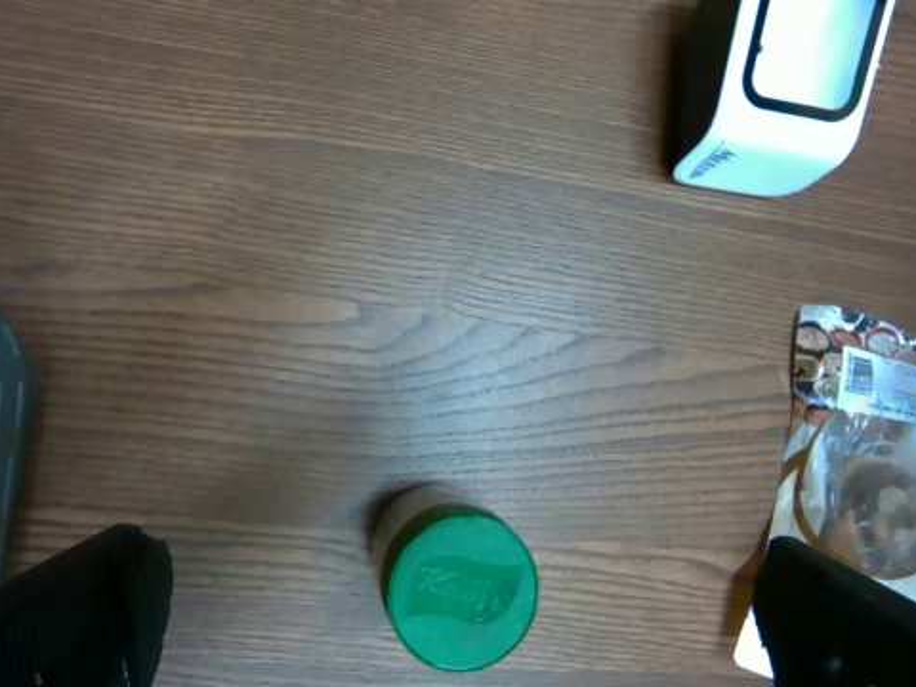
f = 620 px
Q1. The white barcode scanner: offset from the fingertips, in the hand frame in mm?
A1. 173 millimetres to the right, 68 millimetres up, 289 millimetres forward.

